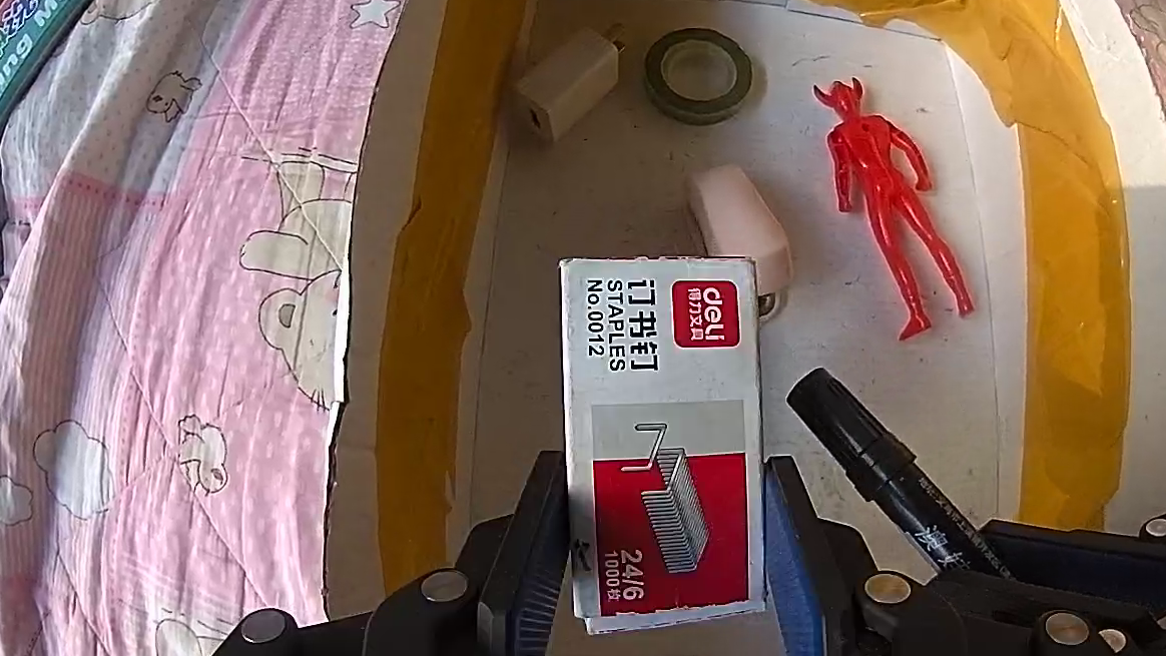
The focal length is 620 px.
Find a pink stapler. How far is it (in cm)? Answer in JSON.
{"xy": [746, 224], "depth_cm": 20.4}
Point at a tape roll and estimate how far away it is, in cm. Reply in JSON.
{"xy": [701, 74], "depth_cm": 25.7}
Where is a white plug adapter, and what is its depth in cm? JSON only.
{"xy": [566, 84], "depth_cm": 22.5}
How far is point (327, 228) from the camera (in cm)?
23.5
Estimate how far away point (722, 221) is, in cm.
20.7
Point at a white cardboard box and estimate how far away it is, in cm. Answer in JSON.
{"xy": [426, 74], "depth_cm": 15.0}
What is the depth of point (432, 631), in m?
0.07
